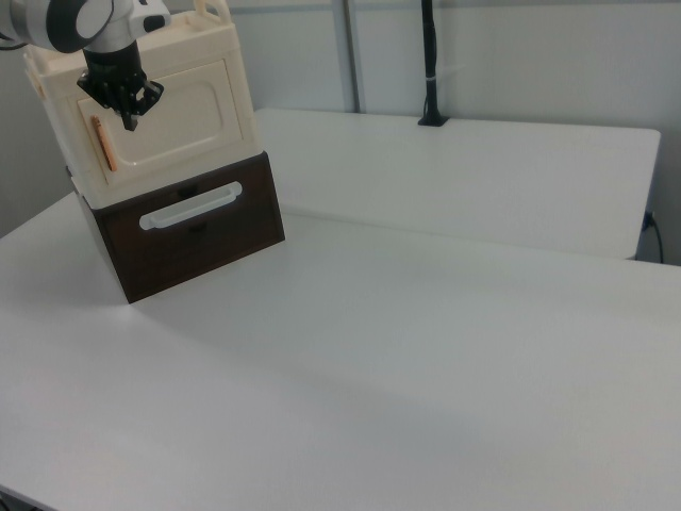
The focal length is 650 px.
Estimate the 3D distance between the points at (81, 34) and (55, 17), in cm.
3.7
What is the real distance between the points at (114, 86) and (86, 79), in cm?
4.7
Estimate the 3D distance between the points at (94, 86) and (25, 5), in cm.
25.6
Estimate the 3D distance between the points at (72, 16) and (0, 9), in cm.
8.1
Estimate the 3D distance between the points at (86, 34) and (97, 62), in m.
0.134
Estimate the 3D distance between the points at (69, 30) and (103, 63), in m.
0.153
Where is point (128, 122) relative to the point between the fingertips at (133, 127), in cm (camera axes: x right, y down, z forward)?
-0.2, -0.3, -2.0
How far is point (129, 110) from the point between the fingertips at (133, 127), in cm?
5.3
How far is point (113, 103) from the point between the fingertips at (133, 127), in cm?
6.5
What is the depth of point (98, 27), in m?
0.786
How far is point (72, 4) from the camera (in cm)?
73.7
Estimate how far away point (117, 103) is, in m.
0.992
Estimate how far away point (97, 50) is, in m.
0.875
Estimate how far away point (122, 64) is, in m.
0.911
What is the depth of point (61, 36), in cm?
74.9
